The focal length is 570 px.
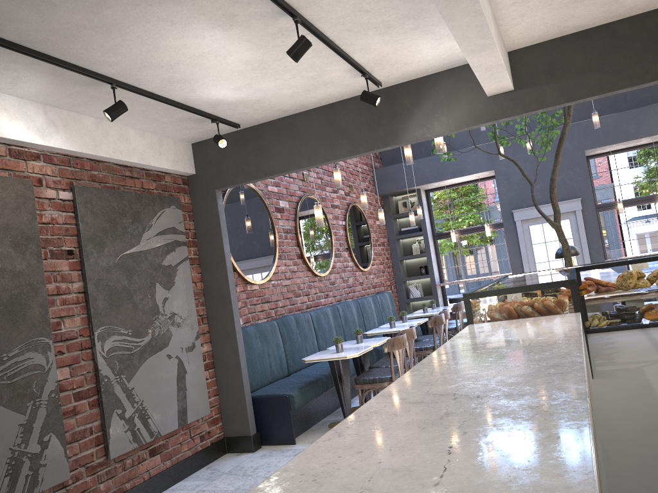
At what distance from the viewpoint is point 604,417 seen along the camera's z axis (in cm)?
196

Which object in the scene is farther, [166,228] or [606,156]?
[606,156]

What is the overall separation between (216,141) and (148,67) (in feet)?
3.93

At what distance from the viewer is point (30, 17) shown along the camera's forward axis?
2863 mm

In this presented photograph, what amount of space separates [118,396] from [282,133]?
2.61m

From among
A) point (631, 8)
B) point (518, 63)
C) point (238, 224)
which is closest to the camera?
point (631, 8)

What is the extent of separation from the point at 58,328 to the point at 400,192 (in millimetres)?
8108

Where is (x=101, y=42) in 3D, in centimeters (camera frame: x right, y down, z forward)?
(-130, -119, 324)

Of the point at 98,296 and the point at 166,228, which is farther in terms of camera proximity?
the point at 166,228

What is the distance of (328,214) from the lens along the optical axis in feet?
28.7

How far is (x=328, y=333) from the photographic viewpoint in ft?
24.7

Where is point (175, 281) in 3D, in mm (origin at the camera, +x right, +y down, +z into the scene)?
(-1373, 264, 5084)

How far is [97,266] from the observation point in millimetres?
4291

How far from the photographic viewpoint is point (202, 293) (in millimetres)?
5499

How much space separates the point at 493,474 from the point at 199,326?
483cm

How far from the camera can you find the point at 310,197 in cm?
813

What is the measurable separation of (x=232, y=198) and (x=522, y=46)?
3.31m

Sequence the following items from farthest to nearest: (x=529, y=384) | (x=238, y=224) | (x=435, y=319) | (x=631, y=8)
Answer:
(x=435, y=319)
(x=238, y=224)
(x=631, y=8)
(x=529, y=384)

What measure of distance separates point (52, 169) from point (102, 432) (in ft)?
6.37

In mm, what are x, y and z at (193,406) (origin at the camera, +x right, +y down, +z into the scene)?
(-1199, 1367, 5029)

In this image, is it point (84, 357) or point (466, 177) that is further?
point (466, 177)

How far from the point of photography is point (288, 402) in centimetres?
537

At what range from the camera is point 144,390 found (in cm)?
452
